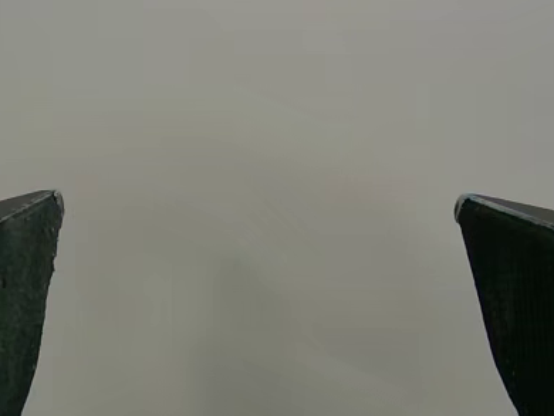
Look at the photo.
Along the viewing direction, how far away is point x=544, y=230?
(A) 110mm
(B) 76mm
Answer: (B)
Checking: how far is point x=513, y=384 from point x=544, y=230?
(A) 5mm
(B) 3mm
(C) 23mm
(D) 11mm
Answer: (C)
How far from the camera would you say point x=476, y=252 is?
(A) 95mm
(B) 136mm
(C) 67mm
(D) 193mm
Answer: (A)
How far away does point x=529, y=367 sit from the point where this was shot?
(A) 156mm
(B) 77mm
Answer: (B)
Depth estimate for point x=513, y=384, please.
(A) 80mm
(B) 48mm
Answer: (A)
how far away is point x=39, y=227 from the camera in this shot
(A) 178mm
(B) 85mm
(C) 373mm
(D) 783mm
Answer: (B)
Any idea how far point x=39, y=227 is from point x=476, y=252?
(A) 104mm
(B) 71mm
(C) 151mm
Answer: (B)
